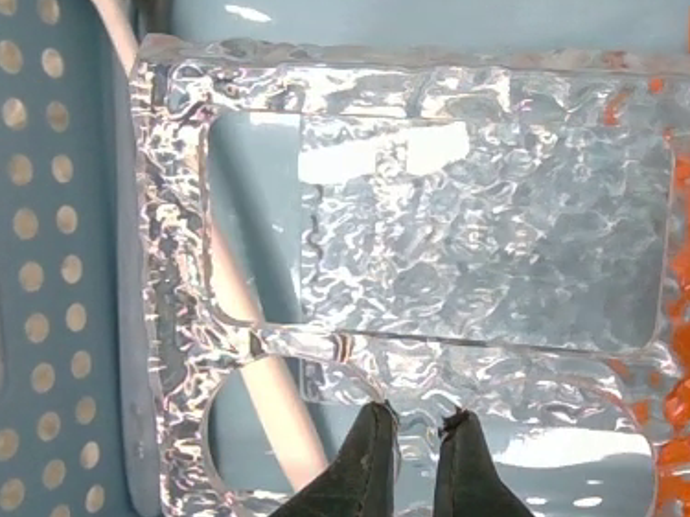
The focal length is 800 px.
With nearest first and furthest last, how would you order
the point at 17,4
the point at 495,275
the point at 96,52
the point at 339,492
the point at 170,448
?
the point at 339,492 < the point at 495,275 < the point at 170,448 < the point at 17,4 < the point at 96,52

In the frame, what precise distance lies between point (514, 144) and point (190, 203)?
56mm

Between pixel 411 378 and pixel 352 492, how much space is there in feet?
0.14

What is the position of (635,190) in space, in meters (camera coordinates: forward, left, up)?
(0.120, -0.045, 0.011)

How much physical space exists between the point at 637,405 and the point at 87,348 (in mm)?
180

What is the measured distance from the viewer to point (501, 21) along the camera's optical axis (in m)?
0.22

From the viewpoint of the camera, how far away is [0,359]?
22.9 centimetres

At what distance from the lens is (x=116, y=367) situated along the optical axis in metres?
0.27

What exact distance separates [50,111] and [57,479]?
0.11 m

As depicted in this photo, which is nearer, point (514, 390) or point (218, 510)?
point (514, 390)

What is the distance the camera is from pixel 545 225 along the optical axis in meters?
0.12

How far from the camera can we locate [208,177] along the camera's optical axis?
0.475 ft

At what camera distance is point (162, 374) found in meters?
0.15

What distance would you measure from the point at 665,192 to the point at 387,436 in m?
0.06

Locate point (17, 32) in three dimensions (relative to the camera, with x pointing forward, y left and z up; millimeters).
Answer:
(231, 86, 59)

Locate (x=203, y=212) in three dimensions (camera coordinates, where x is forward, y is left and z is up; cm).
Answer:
(14.2, 2.4, 0.8)

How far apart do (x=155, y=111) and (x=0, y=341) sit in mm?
115

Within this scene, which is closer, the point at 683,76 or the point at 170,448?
the point at 683,76

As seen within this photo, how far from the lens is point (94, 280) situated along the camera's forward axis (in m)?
0.26

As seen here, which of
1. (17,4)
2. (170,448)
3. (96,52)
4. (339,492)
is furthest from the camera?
(96,52)

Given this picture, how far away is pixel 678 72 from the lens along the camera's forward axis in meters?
0.12

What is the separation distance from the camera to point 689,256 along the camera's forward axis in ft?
0.39

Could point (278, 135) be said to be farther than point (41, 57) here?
No
